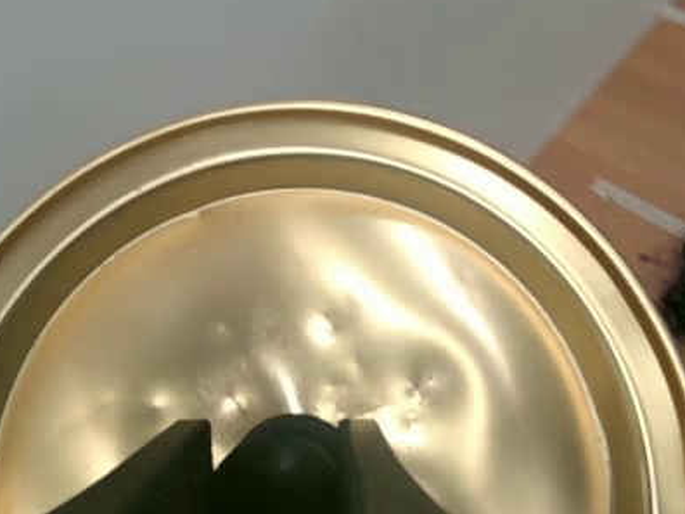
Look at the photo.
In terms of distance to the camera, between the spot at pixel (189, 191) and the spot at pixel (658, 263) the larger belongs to the spot at pixel (658, 263).
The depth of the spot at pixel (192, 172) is 15 centimeters.
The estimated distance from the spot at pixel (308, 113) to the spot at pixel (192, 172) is 3 centimeters.
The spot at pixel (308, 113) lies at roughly 15 centimeters from the camera.
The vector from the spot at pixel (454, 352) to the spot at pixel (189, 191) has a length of 7 centimeters.
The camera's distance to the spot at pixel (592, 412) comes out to 14 centimeters.
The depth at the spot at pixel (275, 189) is 16 centimeters.
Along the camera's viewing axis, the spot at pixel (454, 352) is 15 centimeters out.
